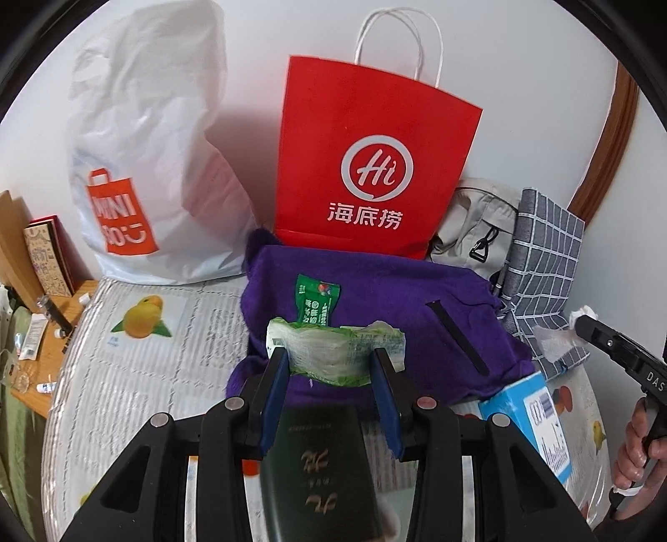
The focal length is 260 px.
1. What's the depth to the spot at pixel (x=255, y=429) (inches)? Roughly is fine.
around 3 inches
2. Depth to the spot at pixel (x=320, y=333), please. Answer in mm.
around 119 millimetres
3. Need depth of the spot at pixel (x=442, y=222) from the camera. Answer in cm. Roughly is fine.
around 37 centimetres
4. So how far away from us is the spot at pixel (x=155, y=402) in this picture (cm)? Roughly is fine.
around 19 centimetres
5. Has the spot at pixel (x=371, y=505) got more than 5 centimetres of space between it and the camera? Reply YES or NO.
YES
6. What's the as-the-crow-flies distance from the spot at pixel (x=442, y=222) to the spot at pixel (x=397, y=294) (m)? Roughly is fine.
around 0.14 metres
